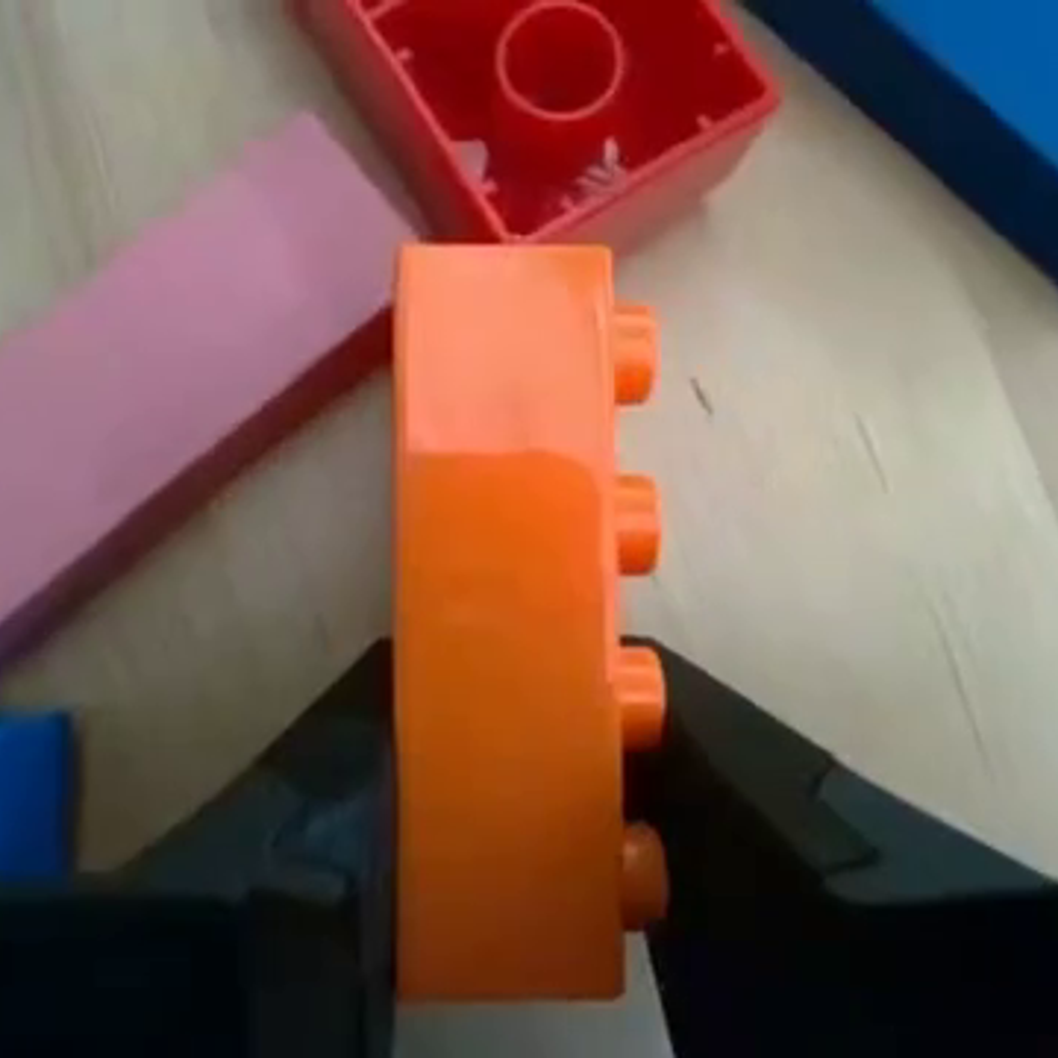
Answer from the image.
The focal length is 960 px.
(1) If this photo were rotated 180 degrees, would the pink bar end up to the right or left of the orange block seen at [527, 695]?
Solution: Right
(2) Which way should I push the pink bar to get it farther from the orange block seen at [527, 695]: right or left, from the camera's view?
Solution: Left
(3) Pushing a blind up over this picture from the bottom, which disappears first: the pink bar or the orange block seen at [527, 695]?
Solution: The orange block
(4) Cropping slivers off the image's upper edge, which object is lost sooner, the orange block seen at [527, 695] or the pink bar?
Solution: The pink bar
